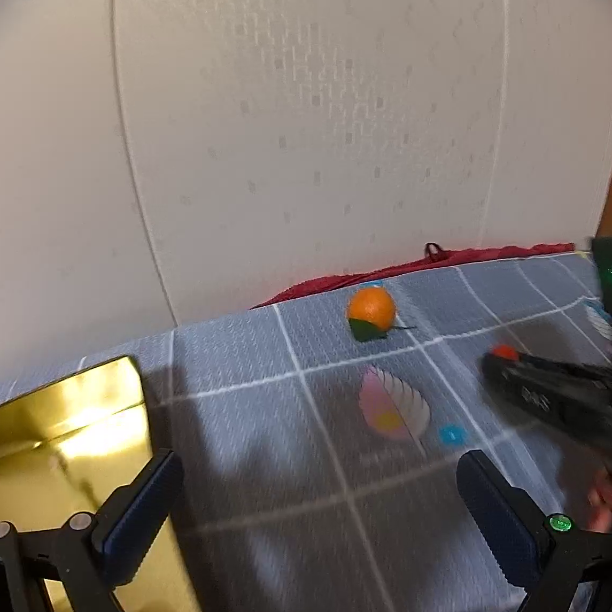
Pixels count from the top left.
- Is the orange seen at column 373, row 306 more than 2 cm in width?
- Yes.
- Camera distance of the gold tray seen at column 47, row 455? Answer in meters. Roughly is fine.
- 0.19 m.
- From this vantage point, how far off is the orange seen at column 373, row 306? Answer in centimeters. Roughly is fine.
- 27 cm.
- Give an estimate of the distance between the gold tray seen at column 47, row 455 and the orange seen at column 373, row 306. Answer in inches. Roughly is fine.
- 12 in.
